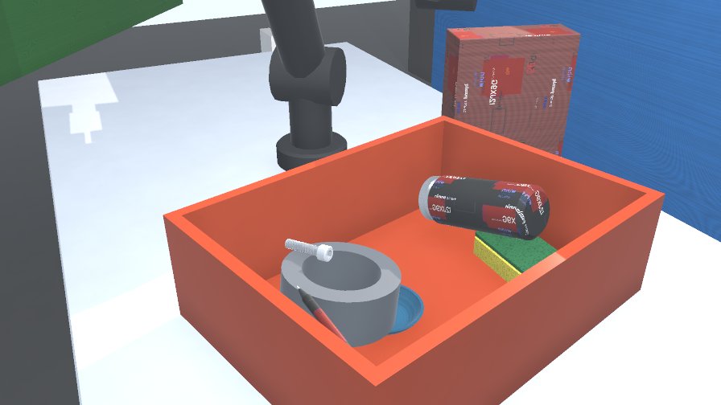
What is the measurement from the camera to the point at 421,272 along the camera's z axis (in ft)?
2.370

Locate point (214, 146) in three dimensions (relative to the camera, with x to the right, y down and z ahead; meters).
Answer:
(-0.243, -0.093, 1.048)

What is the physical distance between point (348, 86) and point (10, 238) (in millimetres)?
1363

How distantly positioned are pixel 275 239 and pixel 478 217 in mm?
229

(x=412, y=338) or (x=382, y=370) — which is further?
(x=412, y=338)

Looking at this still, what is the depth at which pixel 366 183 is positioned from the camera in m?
0.764

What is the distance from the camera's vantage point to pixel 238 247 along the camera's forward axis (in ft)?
2.181

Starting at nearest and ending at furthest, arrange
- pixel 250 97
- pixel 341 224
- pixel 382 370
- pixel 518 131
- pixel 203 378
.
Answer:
pixel 382 370
pixel 203 378
pixel 341 224
pixel 518 131
pixel 250 97

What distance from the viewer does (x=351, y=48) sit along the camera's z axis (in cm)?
159.0

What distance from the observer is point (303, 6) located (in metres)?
0.796

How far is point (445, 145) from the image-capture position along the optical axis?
833 mm

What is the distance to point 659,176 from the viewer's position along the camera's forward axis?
3.873 ft

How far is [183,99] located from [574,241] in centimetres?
91.6

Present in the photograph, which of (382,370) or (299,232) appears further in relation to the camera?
(299,232)

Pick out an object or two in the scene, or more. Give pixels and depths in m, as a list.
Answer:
- box [512,81]: 0.836 m
- jar [486,206]: 0.701 m
- bolt [311,249]: 0.610 m

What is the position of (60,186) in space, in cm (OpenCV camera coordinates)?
(-43.7, -2.3, 92.0)

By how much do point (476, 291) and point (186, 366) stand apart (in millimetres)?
312

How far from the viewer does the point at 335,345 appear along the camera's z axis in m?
0.440
